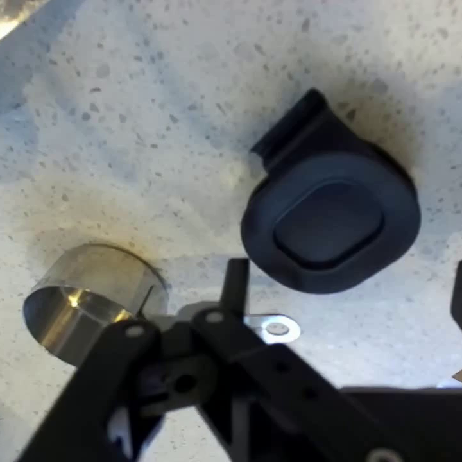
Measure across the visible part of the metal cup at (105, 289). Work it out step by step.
Physical size: about 5.8 cm
Opposite edges: (30, 332), (147, 265)
Size in pixels = sqrt((147 - 30)^2 + (332 - 265)^2) = 135 px
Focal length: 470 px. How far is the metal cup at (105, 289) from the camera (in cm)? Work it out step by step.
Distance = focal length * physical size / size in pixels = 470 * 5.8 / 135 = 20.2 cm
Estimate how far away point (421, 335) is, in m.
0.210
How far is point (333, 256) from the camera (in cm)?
16.9
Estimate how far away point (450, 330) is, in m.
0.206
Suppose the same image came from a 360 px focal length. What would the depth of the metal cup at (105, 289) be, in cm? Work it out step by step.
Distance = focal length * physical size / size in pixels = 360 * 5.8 / 135 = 15.5 cm
